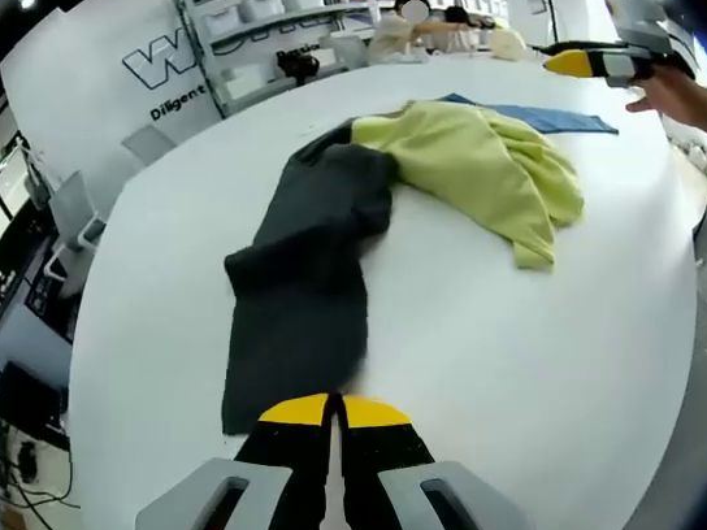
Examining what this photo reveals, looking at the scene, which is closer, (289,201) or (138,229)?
(289,201)

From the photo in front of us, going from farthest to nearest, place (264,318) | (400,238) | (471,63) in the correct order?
1. (471,63)
2. (400,238)
3. (264,318)

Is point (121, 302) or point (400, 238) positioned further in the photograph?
point (121, 302)

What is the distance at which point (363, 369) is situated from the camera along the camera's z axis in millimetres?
145

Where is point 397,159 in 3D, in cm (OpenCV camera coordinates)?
(4.0, -9.5, 23.2)

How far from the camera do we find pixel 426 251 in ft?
0.635

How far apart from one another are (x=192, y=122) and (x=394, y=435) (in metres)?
2.695

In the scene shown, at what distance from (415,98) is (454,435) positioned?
22.16 inches

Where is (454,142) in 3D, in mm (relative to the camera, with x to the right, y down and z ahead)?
(81, -98, 194)

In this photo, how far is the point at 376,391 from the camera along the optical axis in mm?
135

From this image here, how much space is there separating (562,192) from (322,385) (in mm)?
241

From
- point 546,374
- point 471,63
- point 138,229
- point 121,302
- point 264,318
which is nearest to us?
point 546,374

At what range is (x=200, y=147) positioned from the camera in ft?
1.986

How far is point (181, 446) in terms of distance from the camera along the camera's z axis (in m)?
0.123

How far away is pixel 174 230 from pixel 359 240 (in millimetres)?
259

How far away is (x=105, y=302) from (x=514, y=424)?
0.427 metres

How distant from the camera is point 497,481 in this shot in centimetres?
8.7

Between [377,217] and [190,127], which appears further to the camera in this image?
[190,127]

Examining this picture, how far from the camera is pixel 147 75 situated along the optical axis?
1.410 m

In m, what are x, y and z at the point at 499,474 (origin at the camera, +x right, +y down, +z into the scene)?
(0.073, 0.099, 0.089)

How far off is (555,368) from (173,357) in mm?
261

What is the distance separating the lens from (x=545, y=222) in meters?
0.158

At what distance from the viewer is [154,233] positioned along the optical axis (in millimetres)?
326
